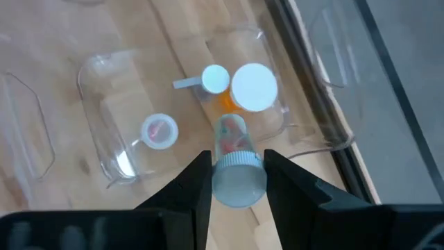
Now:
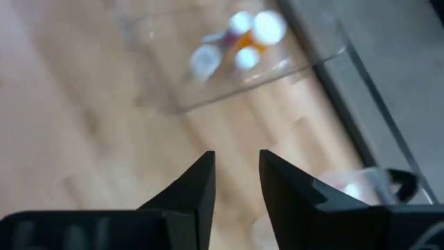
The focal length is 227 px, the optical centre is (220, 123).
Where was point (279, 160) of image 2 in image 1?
on the gripper
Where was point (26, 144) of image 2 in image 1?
out of view
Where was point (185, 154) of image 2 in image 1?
hidden
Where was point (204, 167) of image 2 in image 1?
on the gripper
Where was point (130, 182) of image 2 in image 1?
out of view
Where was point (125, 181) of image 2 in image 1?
out of view
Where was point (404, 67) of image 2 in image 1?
out of view
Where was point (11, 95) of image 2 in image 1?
out of view
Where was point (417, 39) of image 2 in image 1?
out of view
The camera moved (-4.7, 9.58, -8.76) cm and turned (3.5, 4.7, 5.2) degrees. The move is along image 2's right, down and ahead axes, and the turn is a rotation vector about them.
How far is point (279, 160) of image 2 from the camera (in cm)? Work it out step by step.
Same point in image 1: it moves with the camera, so can't triangulate
Estimated depth: about 9.3 cm
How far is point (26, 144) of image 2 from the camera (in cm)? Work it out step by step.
Same point in image 1: out of view, so can't triangulate
Estimated depth: about 27.0 cm
